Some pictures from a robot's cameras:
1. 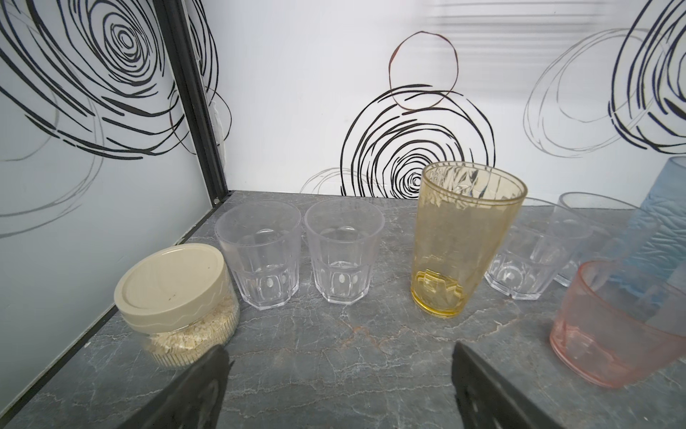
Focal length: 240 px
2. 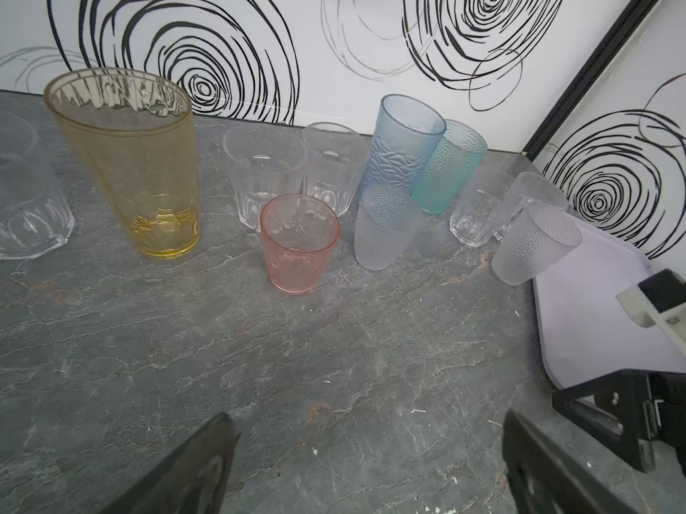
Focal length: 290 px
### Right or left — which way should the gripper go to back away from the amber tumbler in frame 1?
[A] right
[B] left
[B] left

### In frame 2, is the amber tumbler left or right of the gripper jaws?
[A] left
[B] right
[A] left

